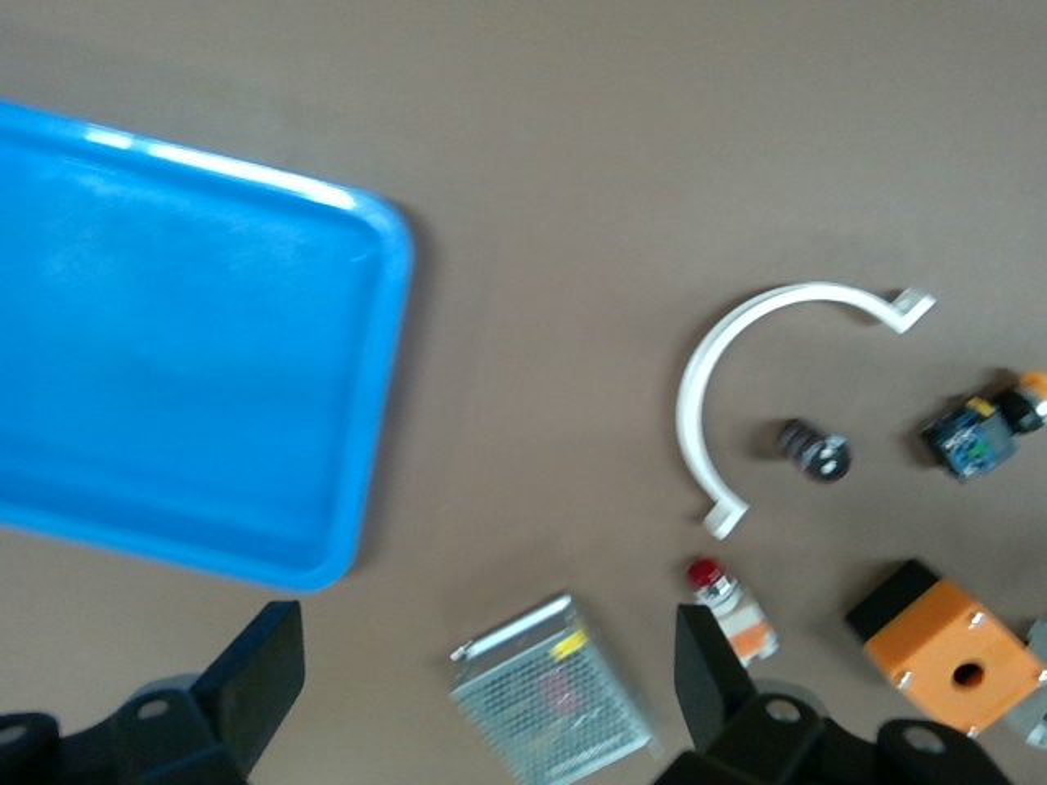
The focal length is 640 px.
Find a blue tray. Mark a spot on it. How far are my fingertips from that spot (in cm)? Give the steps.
Where the fingertips would meet: pixel (488, 639), depth: about 16.4 cm
Blue tray: pixel (202, 303), depth: about 40.7 cm
Forward = object depth - fingertip depth = 40.7 - 16.4 = 24.3 cm
Right of the fingertips: about -20.0 cm
Down from the fingertips: about -12.4 cm
Distance = sqrt(forward^2 + right^2 + down^2) = sqrt(24.3^2 + (-20.0)^2 + (-12.4)^2) = 33.8 cm
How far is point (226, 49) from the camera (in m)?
0.373
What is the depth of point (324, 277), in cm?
40.2
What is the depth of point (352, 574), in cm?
45.4
